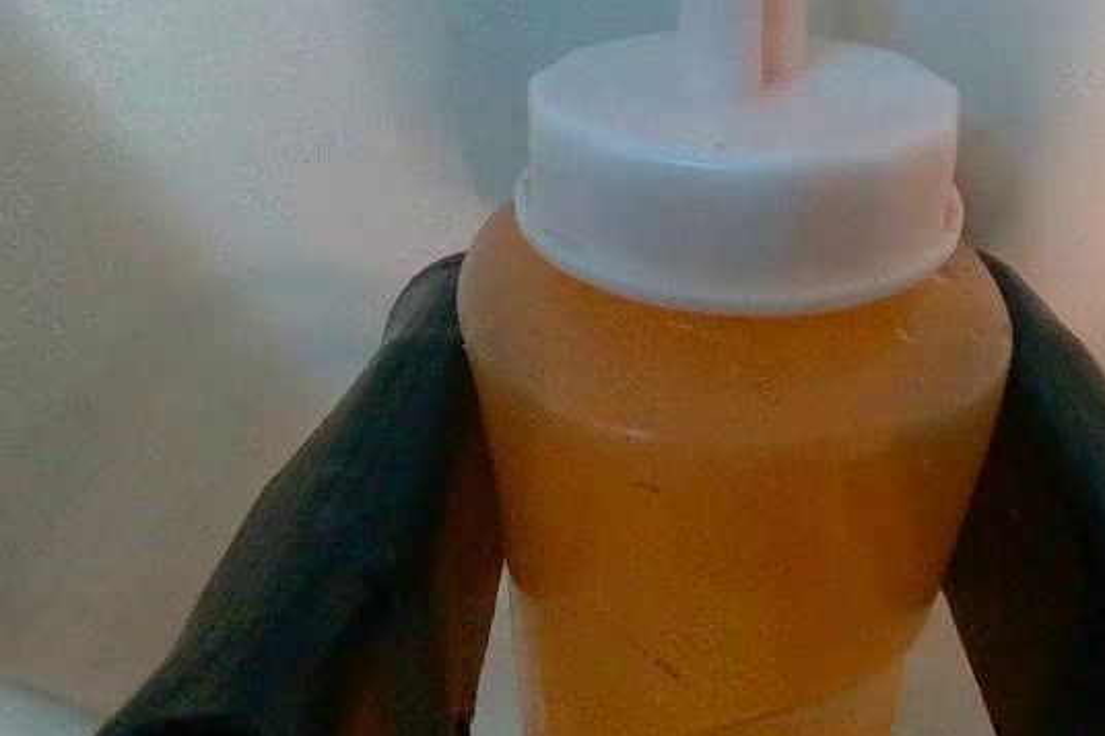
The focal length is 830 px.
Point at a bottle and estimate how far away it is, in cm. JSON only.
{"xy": [739, 339], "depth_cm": 6.2}
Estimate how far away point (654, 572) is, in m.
0.065
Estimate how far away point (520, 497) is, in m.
0.069
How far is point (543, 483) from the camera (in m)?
0.066
